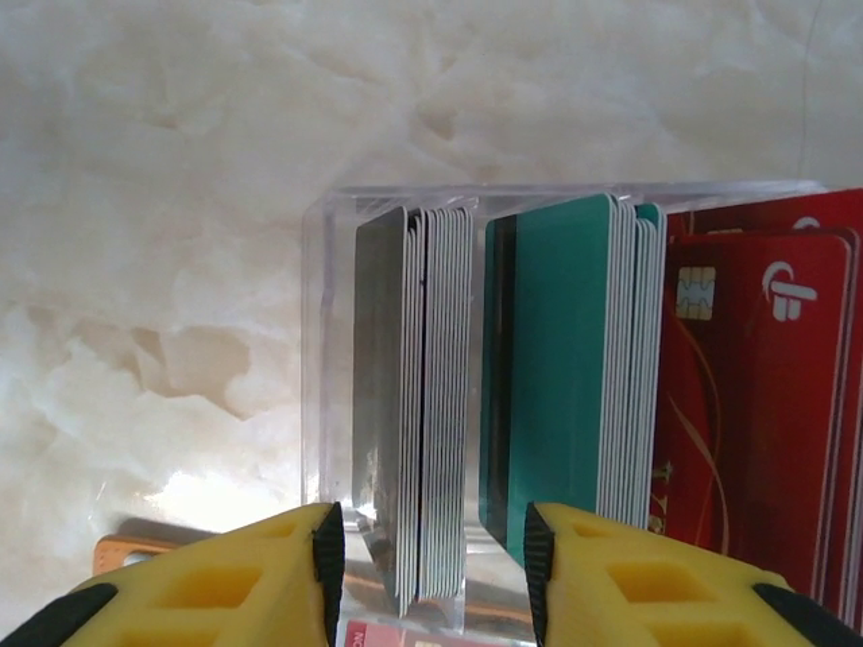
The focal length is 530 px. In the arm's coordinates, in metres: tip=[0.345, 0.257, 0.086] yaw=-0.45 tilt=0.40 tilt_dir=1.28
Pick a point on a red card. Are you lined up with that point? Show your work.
Red card: at (759, 299)
Where the gripper would land: (440, 489)
Offset right in the image ~ 0.060 m
Offset up in the image ~ 0.040 m
Image right, in the arm's axes = (cos(yaw), sin(yaw)) = (cos(-0.45), sin(-0.45)) = (0.900, -0.435)
Image up, in the arm's axes = (-sin(yaw), cos(yaw)) = (0.435, 0.900)
Move = offset right * image right + offset up * image up = 0.060 * (0.900, -0.435) + 0.040 * (0.435, 0.900) = (0.071, 0.010) m
New position = tip + move = (0.345, 0.257) + (0.071, 0.010) = (0.416, 0.267) m
Distance to move = sqrt(0.071**2 + 0.010**2) = 0.072 m
Lined up (within 0.02 m)? 0.072 >= 0.02, so no
